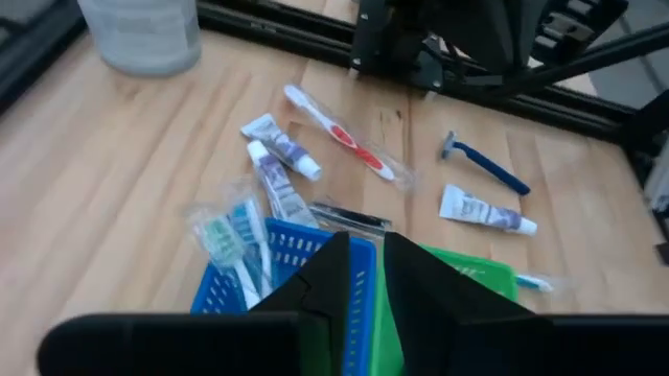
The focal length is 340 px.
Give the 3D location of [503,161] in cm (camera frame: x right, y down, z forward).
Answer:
(20.7, -3.8, 42.0)

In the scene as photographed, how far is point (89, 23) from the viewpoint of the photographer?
327mm

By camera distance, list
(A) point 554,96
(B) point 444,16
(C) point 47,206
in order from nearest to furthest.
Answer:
(B) point 444,16 < (C) point 47,206 < (A) point 554,96

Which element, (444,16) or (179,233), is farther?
(179,233)

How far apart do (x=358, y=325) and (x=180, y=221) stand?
0.173m

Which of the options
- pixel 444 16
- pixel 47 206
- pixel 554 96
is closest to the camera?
pixel 444 16

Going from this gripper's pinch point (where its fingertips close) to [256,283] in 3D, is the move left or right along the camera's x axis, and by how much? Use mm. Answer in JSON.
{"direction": "left", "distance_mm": 63}

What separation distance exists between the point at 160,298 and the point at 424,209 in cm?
25.4

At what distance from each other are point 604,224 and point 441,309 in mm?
457

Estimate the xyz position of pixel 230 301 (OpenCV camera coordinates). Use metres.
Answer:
(-0.071, 0.073, 0.224)

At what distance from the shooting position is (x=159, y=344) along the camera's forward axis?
0.114 ft

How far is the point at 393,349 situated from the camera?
0.270 meters

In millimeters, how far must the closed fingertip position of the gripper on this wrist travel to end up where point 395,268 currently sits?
21

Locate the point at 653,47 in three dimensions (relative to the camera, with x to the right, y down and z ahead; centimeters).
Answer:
(35.4, -16.2, 37.6)

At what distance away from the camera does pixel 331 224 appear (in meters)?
0.317

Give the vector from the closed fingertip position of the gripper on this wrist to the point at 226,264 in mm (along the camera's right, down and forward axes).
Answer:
(-82, 28, 108)

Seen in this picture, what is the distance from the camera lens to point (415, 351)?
0.255 feet

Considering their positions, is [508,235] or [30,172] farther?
[508,235]

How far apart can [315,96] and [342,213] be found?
160 mm

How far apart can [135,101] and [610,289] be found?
53.4 cm

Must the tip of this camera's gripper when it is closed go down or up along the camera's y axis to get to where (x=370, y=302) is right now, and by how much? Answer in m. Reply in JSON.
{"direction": "down", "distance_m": 0.057}

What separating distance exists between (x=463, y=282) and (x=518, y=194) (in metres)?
0.374

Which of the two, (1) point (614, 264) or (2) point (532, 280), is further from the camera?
(1) point (614, 264)

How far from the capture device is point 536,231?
1.224 ft

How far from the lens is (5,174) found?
27.8 cm

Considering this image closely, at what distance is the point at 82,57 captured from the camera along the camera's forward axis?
14.15 inches

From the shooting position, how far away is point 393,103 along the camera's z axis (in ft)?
1.412
